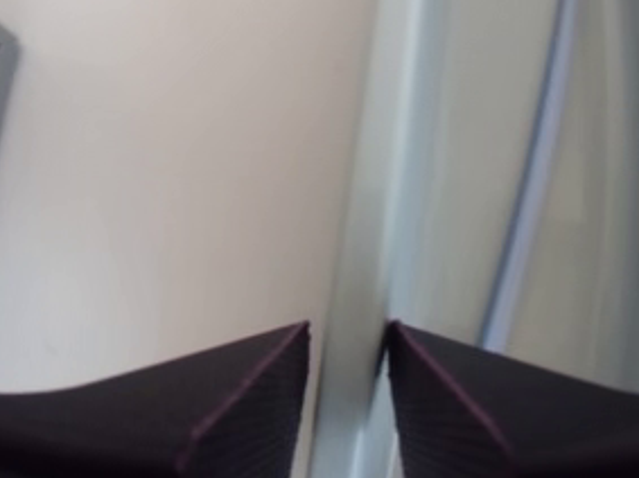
What's the z-distance of the pale blue stick seen at x=538, y=158 from the camera? No need to be exact. Reply in plain English. Answer: I'd estimate 6 inches.
Work out how far the spot at x=34, y=307 is from the spot at x=599, y=93. No need to be exact. Reply in plain English. Answer: Straight line: 8 inches.
Find the depth of the spot at x=165, y=319. No need to be exact. Reply in plain English. Answer: Roughly 6 inches.
Can you estimate how far the pale blue stick seen at x=538, y=158 is from the spot at x=165, y=319? No need to be exact. Reply in plain English. Answer: Somewhere around 5 inches.
